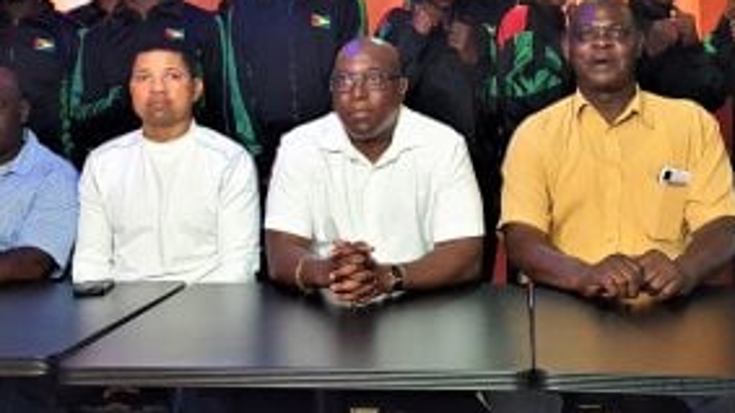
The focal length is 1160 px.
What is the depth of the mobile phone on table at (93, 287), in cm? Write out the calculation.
Edge pixels: (72, 289), (114, 286)
Physical size ≈ 9.1 cm
Size in pixels = √((114 - 72)² + (289 - 286)²) = 42 px
Distance = focal length × physical size / size in pixels = 1160 × 9.1 / 42 = 251.3 cm
